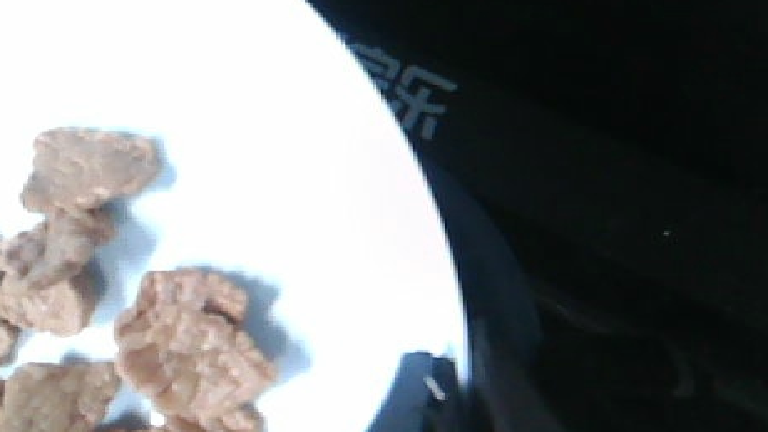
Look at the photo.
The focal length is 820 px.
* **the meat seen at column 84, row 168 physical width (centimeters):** 1.4
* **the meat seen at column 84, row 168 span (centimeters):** 2.2
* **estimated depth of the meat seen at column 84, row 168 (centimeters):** 14.2
